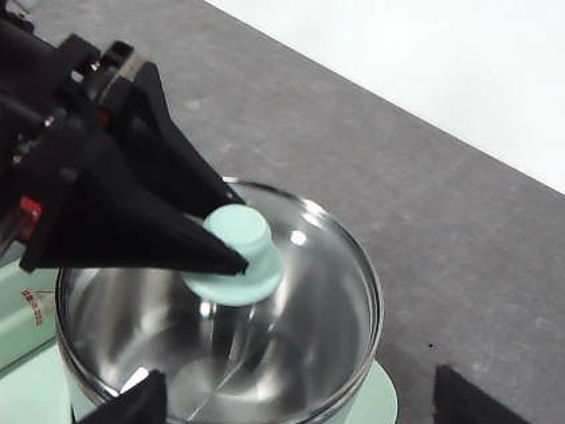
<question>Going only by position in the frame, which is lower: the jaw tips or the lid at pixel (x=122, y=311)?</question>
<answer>In the frame, the jaw tips appear lower than the lid at pixel (x=122, y=311).</answer>
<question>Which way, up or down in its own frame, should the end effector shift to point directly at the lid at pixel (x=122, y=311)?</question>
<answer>In the gripper frame, the vertical direction toward the lid at pixel (x=122, y=311) is down.</answer>
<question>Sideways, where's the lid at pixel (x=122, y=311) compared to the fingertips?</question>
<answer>The left/right gap between the gripper fingers and the lid at pixel (x=122, y=311) measures 9.6 cm to the left.</answer>
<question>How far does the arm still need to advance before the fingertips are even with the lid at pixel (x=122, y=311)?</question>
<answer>The along-axis distance from the fingertips to the lid at pixel (x=122, y=311) works out to 19.0 cm.</answer>
